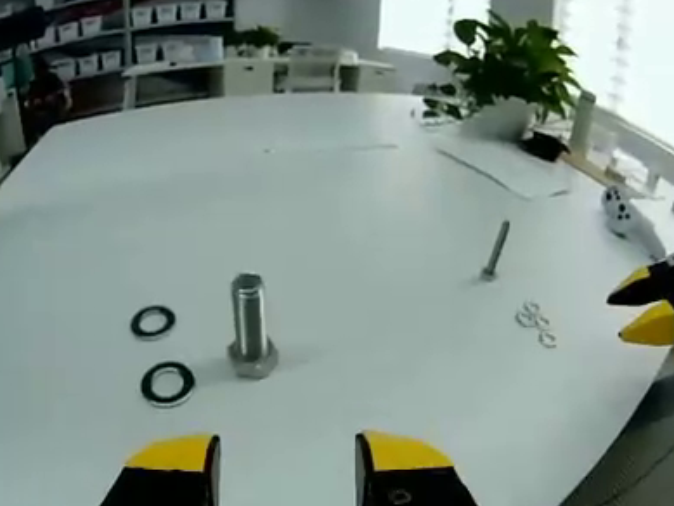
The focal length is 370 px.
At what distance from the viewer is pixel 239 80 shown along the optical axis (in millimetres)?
2597

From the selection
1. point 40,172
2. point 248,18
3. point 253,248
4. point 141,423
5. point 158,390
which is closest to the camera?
point 141,423

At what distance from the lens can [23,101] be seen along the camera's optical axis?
2491 millimetres

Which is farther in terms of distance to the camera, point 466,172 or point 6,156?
point 6,156

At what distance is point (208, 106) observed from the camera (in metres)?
0.91

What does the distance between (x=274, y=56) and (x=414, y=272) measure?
3.24 metres

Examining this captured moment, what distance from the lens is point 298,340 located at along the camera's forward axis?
0.842ft

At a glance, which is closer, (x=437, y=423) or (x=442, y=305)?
(x=437, y=423)

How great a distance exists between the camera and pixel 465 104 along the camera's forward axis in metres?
0.85

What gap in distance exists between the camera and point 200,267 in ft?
1.03

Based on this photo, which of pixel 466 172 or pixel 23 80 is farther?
pixel 23 80

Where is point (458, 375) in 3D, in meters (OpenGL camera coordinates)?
(0.089, -0.085, -0.243)

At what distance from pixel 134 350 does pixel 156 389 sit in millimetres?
41

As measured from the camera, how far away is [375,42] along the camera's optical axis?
372.5cm

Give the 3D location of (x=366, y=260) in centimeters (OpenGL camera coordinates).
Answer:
(2.8, -0.7, -35.0)

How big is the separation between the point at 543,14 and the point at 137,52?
177.84 inches

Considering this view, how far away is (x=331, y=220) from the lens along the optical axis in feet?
1.34

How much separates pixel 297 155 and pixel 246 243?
283mm

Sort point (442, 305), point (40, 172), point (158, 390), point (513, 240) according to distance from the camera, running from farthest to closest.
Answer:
1. point (40, 172)
2. point (513, 240)
3. point (442, 305)
4. point (158, 390)

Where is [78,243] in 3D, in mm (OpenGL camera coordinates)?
(-276, 14, -325)

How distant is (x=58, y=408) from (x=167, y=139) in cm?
58.7

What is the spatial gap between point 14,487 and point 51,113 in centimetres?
432.2

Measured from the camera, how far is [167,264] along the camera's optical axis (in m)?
0.31
